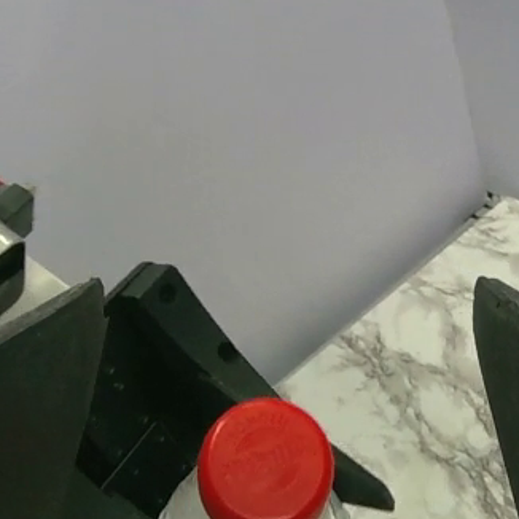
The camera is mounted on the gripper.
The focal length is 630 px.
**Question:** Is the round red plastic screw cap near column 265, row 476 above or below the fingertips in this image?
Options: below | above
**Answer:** below

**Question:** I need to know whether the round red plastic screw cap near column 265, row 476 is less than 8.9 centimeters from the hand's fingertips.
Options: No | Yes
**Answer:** Yes

